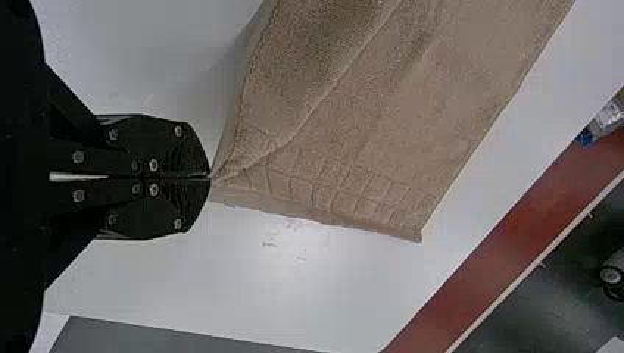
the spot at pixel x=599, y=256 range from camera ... 2968 millimetres
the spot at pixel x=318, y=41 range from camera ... 259 millimetres
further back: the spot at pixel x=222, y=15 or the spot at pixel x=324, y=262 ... The spot at pixel x=324, y=262
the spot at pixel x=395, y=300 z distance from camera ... 482 millimetres
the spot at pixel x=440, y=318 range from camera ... 2345 millimetres
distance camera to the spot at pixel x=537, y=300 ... 2912 millimetres
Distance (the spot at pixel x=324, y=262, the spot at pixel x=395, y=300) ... 167 millimetres
